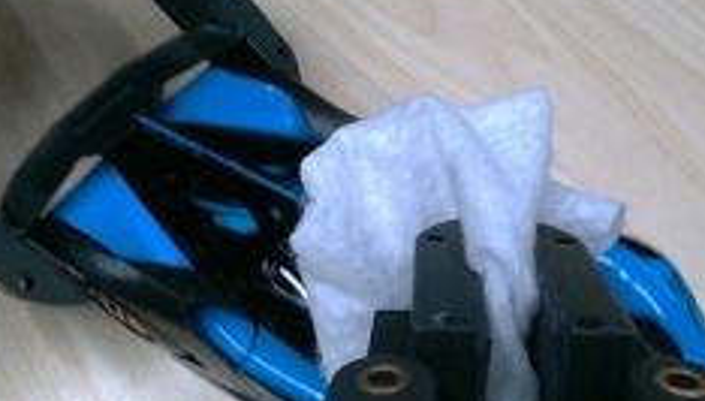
Farther one, the spot at (308, 266) or the spot at (640, 85)? the spot at (640, 85)
Which is closer: the spot at (357, 384), the spot at (28, 393)? the spot at (357, 384)
What's the camera depth reading for the spot at (447, 309)? 7.2 cm
From the camera's point of view, is the spot at (335, 275) or the spot at (381, 76) farther away? the spot at (381, 76)
How far from the spot at (381, 76) is the spot at (308, 266)? 11.6 cm
Tell me the distance between the spot at (335, 275) and the spot at (640, 85). 14.0 cm
If I drew a straight line from the spot at (28, 393) to the spot at (447, 309), how long would it be? 11.3 cm
